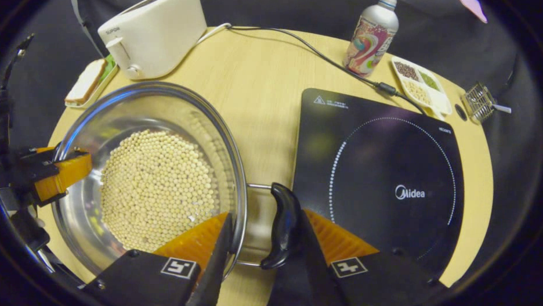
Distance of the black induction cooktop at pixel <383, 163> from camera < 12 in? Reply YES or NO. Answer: YES
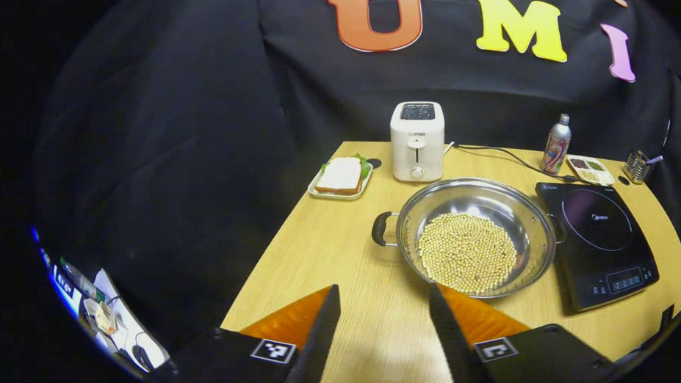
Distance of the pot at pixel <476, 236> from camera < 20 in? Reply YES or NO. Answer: YES
